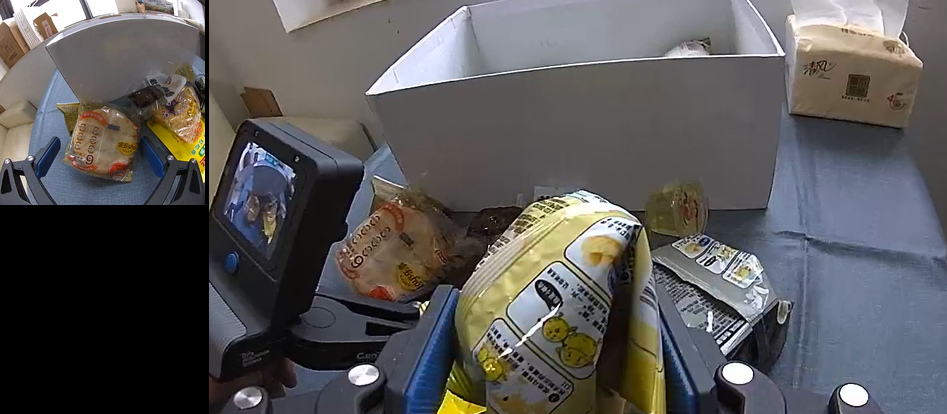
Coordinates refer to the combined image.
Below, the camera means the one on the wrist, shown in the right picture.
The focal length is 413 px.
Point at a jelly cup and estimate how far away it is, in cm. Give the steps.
Location: (679, 206)
Edges: (644, 209), (709, 209)
Apparent span = 709 - 644 = 65 px
Actual span: about 4.4 cm
Depth = focal length * actual span / apparent span = 413 * 4.4 / 65 = 28.0 cm
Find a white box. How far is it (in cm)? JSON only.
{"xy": [588, 123], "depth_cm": 25.5}
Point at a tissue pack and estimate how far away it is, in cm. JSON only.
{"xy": [853, 69], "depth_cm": 28.0}
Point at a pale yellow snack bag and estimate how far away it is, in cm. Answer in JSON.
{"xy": [555, 330], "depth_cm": 9.2}
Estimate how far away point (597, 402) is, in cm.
9.9
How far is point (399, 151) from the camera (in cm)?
30.9
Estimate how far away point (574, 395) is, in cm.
9.5
